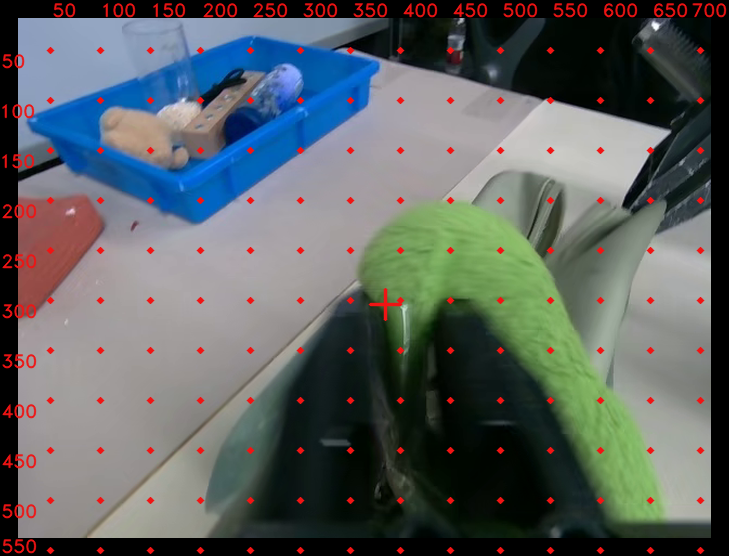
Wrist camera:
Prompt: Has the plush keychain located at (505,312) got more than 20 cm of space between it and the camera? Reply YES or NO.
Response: NO

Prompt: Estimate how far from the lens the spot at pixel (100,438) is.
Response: The depth is 26.6 cm.

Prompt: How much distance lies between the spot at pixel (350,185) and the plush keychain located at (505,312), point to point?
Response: Roughly 40.9 cm in a straight line.

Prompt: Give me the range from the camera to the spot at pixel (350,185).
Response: 47.9 cm.

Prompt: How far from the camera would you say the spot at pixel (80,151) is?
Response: 44.1 cm from the camera.

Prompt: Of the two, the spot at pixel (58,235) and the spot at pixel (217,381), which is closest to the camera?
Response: I'd say the spot at pixel (217,381).

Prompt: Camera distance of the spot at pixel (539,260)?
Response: The spot at pixel (539,260) sits about 9.3 cm away.

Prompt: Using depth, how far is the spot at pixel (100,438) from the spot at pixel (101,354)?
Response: I get 7.1 cm.

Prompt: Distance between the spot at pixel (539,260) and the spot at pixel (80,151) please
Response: It's about 49.9 cm.

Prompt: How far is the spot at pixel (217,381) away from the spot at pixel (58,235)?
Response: That's roughly 20.5 cm.

